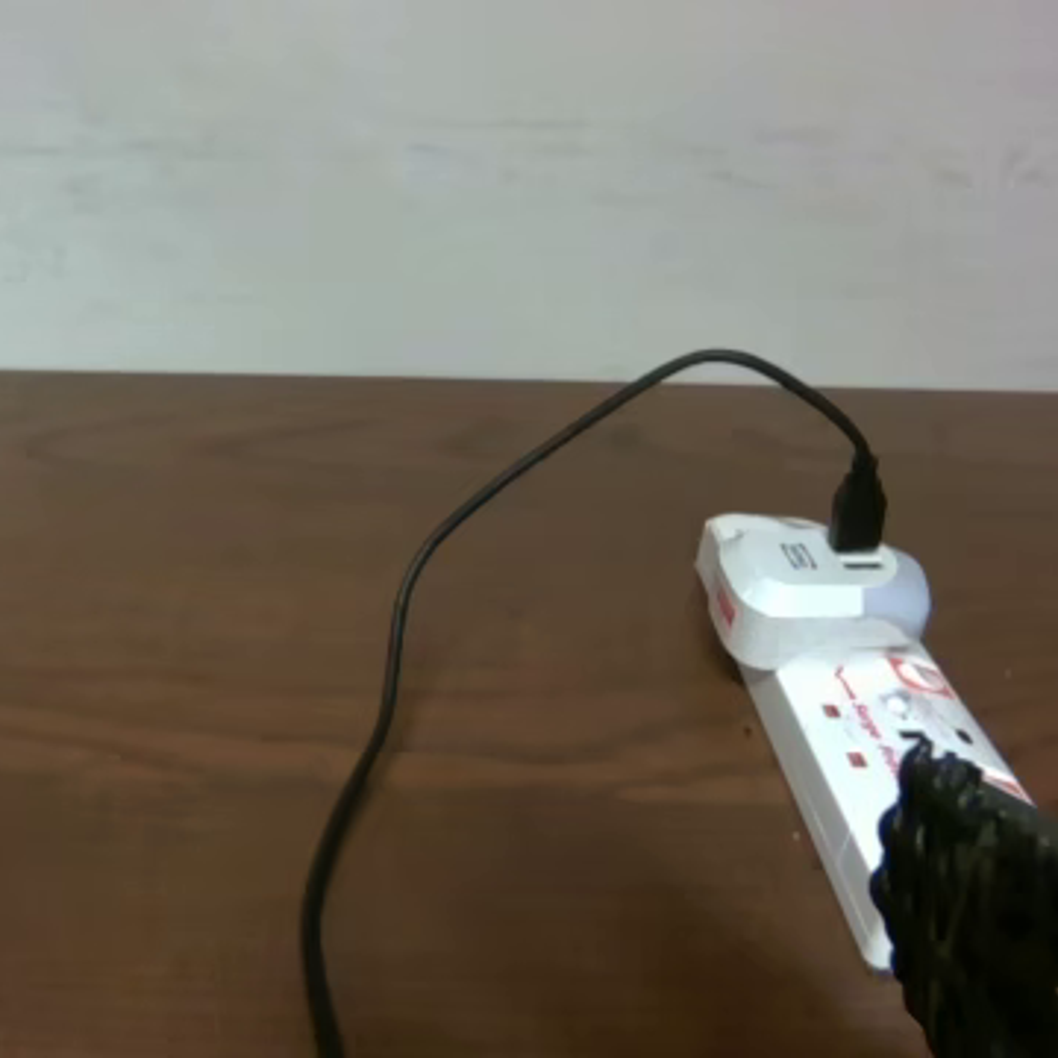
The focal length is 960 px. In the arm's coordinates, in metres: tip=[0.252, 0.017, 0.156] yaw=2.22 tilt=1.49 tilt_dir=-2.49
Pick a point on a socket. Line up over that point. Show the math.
Socket: at (844, 677)
Spot straight below the gripper: below the picture
Offset right in the picture ≈ 0.146 m
Offset up in the picture ≈ 0.188 m
Picture right, in the arm's axes = (cos(yaw), sin(yaw)) = (cos(2.22), sin(2.22)) = (-0.605, 0.797)
Picture up, in the arm's axes = (-sin(yaw), cos(yaw)) = (-0.797, -0.605)
Move = offset right × picture right + offset up × picture up = 0.146 × (-0.605, 0.797) + 0.188 × (-0.797, -0.605) = (-0.238, 0.003) m
Target = tip + move = (0.252, 0.017) + (-0.238, 0.003) = (0.014, 0.020) m
Length of the move = √((-0.238)² + 0.003²) = 0.238 m
Lined up before moving (within 0.02 m)? 0.238 ≥ 0.02, so no
